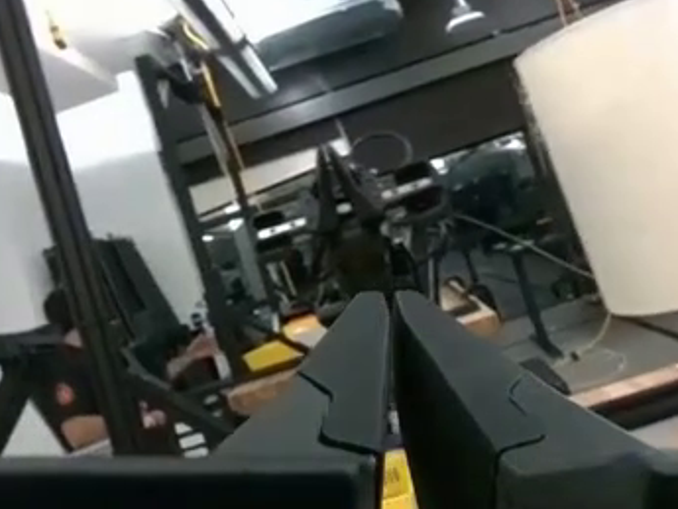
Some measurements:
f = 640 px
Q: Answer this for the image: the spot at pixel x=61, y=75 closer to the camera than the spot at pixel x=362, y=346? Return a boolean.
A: false
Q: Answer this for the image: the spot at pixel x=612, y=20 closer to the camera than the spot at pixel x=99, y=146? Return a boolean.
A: true
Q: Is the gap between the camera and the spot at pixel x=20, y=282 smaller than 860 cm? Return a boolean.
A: true
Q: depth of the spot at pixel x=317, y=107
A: 395 cm
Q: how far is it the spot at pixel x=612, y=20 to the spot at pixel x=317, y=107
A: 354 cm
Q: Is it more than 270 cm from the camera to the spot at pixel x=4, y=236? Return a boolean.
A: true
